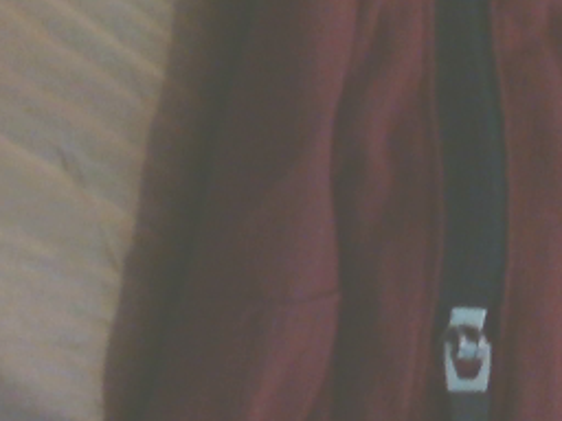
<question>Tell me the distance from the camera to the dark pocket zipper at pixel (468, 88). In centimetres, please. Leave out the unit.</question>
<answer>17.3</answer>
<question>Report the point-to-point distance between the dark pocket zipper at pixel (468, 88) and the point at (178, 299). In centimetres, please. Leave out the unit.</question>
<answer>4.7</answer>
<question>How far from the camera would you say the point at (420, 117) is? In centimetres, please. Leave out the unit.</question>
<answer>16.9</answer>
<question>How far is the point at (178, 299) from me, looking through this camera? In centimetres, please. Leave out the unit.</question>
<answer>15.9</answer>
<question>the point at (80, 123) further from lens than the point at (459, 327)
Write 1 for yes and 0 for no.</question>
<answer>0</answer>
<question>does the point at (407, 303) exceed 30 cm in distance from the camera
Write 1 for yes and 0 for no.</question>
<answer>0</answer>
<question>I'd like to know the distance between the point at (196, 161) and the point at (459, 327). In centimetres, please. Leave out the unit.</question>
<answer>4.0</answer>
